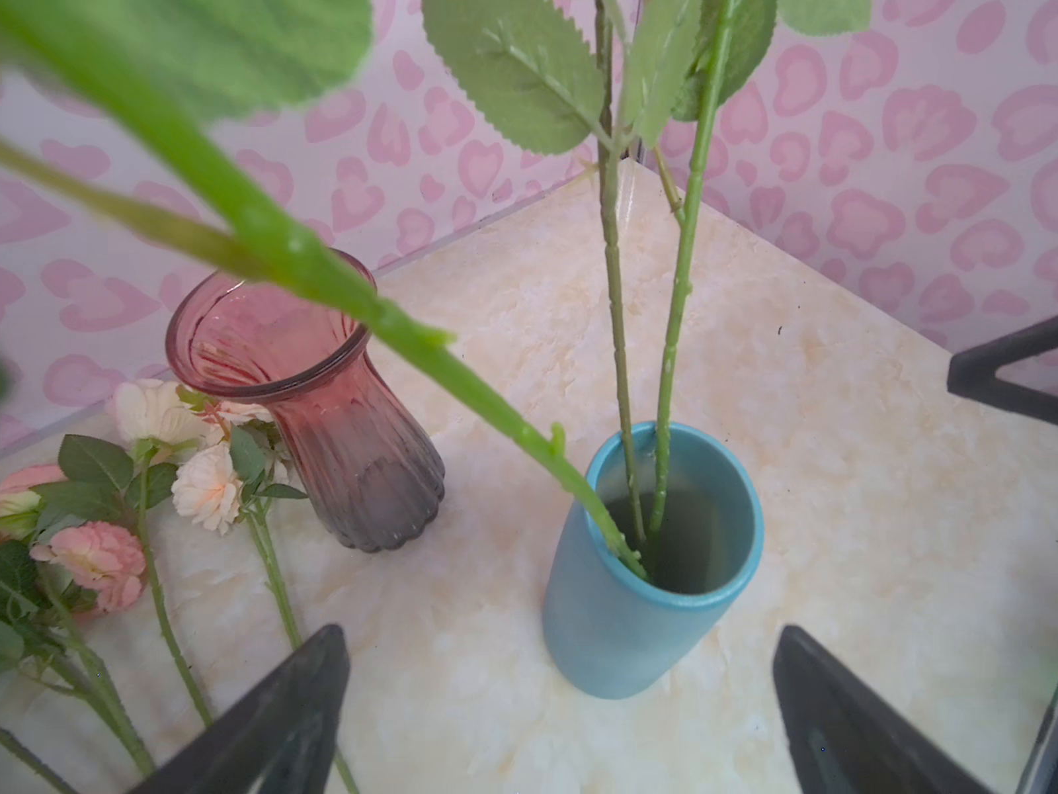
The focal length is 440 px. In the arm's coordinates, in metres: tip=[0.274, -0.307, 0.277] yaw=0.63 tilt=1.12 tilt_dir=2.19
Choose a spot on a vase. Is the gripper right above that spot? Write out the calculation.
Vase: at (306, 382)
Spot straight below the gripper: (545, 729)
Offset right in the image ≈ -0.112 m
Offset up in the image ≈ 0.114 m
Image right, in the arm's axes = (cos(yaw), sin(yaw)) = (cos(0.63), sin(0.63)) = (0.808, 0.589)
Image up, in the arm's axes = (-sin(yaw), cos(yaw)) = (-0.589, 0.808)
Move = offset right × image right + offset up × image up = -0.112 × (0.808, 0.589) + 0.114 × (-0.589, 0.808) = (-0.158, 0.026) m
Goal = tip + move = (0.274, -0.307) + (-0.158, 0.026) = (0.116, -0.281) m
Distance to move = √((-0.158)² + 0.026²) = 0.160 m
Lined up (within 0.02 m)? 0.160 ≥ 0.02, so no
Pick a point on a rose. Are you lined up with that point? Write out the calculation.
Rose: at (94, 550)
Spot straight below the gripper: (545, 729)
Offset right in the image ≈ -0.332 m
Offset up in the image ≈ 0.102 m
Image right, in the arm's axes = (cos(yaw), sin(yaw)) = (cos(0.63), sin(0.63)) = (0.808, 0.589)
Image up, in the arm's axes = (-sin(yaw), cos(yaw)) = (-0.589, 0.808)
Move = offset right × image right + offset up × image up = -0.332 × (0.808, 0.589) + 0.102 × (-0.589, 0.808) = (-0.328, -0.113) m
Goal = tip + move = (0.274, -0.307) + (-0.328, -0.113) = (-0.054, -0.420) m
Distance to move = √((-0.328)² + (-0.113)²) = 0.347 m
Lined up (within 0.02 m)? 0.347 ≥ 0.02, so no
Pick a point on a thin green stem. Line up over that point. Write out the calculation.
Thin green stem: at (681, 288)
Spot straight below the gripper: (545, 729)
Offset right in the image ≈ 0.046 m
Offset up in the image ≈ 0.109 m
Image right, in the arm's axes = (cos(yaw), sin(yaw)) = (cos(0.63), sin(0.63)) = (0.808, 0.589)
Image up, in the arm's axes = (-sin(yaw), cos(yaw)) = (-0.589, 0.808)
Move = offset right × image right + offset up × image up = 0.046 × (0.808, 0.589) + 0.109 × (-0.589, 0.808) = (-0.027, 0.115) m
Goal = tip + move = (0.274, -0.307) + (-0.027, 0.115) = (0.247, -0.192) m
Distance to move = √((-0.027)² + 0.115²) = 0.118 m
Lined up to begin with (within 0.02 m)? 0.118 ≥ 0.02, so no
